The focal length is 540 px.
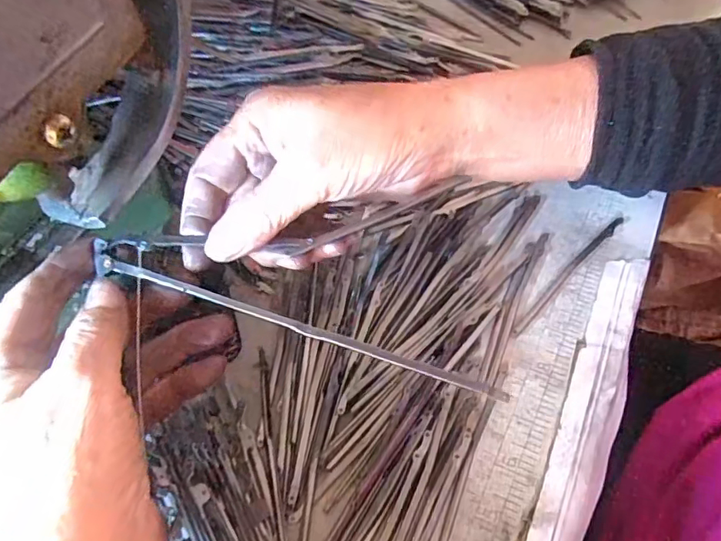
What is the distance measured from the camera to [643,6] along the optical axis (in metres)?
0.394

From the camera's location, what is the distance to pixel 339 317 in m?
0.279

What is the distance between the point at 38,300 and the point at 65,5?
0.111 m

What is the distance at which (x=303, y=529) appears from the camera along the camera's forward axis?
235mm

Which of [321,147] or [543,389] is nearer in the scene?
[321,147]

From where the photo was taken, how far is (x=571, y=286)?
28.5 centimetres

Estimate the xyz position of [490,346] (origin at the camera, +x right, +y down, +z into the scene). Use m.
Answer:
(0.066, 0.039, 0.269)

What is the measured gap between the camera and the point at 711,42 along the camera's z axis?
0.255 m

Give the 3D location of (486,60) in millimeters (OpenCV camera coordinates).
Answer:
(87, -143, 374)

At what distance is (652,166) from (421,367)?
161mm

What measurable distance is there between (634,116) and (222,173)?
7.80 inches

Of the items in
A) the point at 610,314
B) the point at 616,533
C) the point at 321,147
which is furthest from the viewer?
the point at 616,533

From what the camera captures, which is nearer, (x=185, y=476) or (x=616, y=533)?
(x=185, y=476)

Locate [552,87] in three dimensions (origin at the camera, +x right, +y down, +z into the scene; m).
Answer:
(0.088, -0.083, 0.248)

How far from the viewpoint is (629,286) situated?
28.1 centimetres

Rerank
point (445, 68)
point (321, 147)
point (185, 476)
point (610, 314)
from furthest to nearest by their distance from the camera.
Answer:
1. point (445, 68)
2. point (610, 314)
3. point (185, 476)
4. point (321, 147)

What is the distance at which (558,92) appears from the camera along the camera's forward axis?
0.247 m

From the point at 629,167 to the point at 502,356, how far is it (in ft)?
0.384

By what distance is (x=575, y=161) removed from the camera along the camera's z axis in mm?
270

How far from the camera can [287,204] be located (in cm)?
22.9

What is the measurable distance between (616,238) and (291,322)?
0.188m

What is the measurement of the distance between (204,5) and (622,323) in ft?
1.170

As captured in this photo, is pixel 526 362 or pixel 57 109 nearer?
pixel 57 109
